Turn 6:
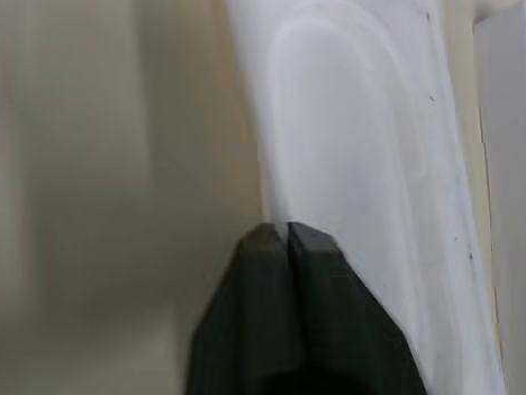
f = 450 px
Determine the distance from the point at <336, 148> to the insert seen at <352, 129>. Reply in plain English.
approx 1.0 cm
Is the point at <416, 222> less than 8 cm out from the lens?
no
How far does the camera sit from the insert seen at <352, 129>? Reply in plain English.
I'd estimate 13.3 cm.
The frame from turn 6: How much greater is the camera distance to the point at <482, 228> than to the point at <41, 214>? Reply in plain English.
Around 8.2 cm, I think.
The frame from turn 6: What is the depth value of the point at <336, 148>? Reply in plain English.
About 12.8 cm from the camera.
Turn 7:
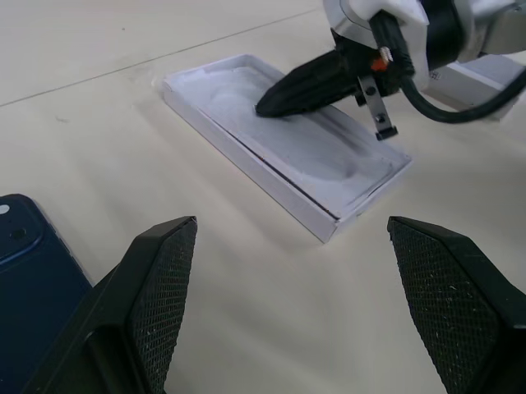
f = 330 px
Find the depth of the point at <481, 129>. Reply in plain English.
30.6 cm or so.
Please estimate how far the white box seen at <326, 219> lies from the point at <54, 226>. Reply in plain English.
Around 15.6 cm.
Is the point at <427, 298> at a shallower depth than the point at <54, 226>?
yes
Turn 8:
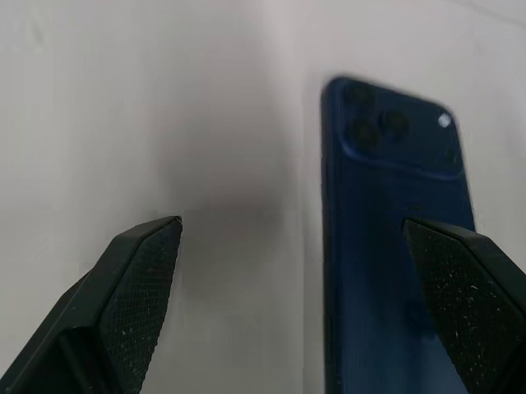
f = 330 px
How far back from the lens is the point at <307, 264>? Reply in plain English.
Somewhere near 12.1 cm.
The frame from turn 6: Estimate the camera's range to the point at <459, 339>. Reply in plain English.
14.5 cm from the camera.
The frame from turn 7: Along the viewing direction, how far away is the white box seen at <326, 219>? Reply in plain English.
Around 19.3 cm.
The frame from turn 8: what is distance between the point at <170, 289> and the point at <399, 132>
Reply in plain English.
It's about 11.9 cm.
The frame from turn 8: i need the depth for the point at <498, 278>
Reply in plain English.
Roughly 6.3 cm.
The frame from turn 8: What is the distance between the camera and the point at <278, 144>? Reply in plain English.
13.6 cm from the camera.
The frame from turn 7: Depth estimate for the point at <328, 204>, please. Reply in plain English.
The depth is 21.3 cm.
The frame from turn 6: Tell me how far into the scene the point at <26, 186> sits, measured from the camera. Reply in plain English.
Somewhere near 9.1 cm.
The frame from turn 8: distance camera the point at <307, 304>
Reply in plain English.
Around 11.6 cm.
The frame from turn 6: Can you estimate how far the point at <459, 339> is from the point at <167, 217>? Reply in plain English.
10.3 cm or so.
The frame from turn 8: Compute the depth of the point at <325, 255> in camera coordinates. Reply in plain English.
Approximately 12.1 cm.
